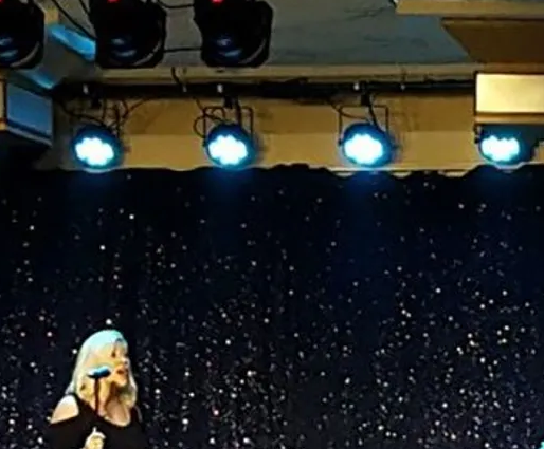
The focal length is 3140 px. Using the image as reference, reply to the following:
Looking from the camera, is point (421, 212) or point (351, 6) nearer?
point (351, 6)

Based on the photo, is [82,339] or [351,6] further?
[82,339]

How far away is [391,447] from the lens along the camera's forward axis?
12.9 meters

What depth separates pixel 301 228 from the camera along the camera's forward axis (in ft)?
42.8

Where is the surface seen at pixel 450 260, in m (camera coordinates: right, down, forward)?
(0.73, 0.15, 12.91)

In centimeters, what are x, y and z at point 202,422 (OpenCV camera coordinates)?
(-29, 83, 1307)

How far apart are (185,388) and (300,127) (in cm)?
122

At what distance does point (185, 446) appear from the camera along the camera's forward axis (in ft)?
42.9

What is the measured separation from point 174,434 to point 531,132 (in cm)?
237

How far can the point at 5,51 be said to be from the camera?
8619mm

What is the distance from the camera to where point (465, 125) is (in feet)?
43.1

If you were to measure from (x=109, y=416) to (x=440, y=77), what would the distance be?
197cm

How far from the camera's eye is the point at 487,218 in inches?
508

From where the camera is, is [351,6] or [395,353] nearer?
[351,6]

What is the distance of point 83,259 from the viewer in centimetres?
1320

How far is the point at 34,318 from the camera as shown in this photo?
13193 millimetres

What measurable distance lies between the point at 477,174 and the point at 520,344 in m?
0.74

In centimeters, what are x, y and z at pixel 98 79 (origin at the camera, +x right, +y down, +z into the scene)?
(-73, -61, 1330)

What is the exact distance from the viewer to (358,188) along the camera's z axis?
1306 centimetres

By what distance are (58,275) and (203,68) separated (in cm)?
106

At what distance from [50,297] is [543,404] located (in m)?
2.13
